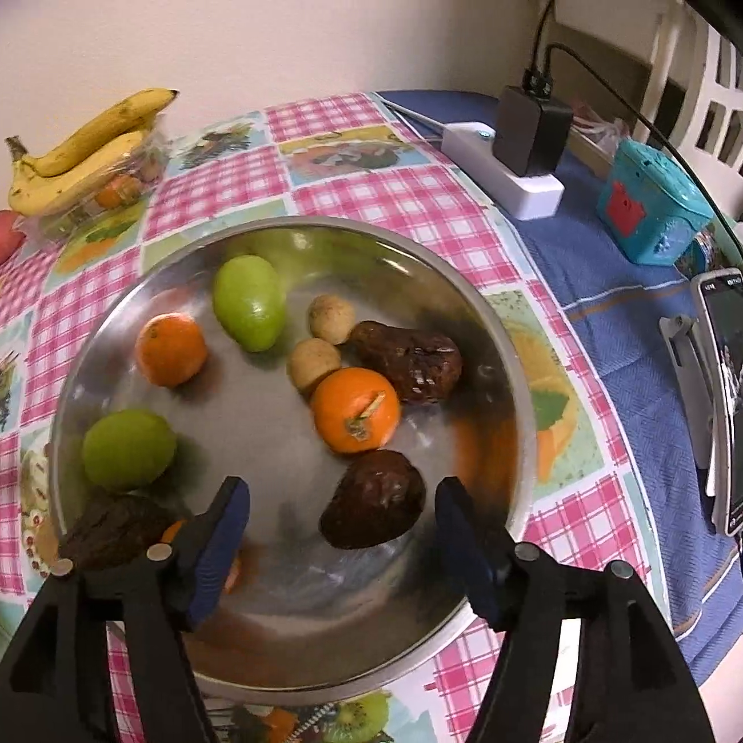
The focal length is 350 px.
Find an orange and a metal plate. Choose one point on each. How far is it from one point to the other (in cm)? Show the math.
Orange: at (355, 406), depth ≈ 13.2 cm
Metal plate: at (317, 623), depth ≈ 12.5 cm
Offset across the image ≈ 9.4 cm
Depth offset = 13.2 - 12.5 = 0.7 cm
Total distance = sqrt(offset across the image^2 + depth offset^2) = sqrt(9.4^2 + 0.7^2) = 9.4 cm
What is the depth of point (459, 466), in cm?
14.6
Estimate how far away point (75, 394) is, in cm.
15.3
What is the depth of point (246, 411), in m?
0.171
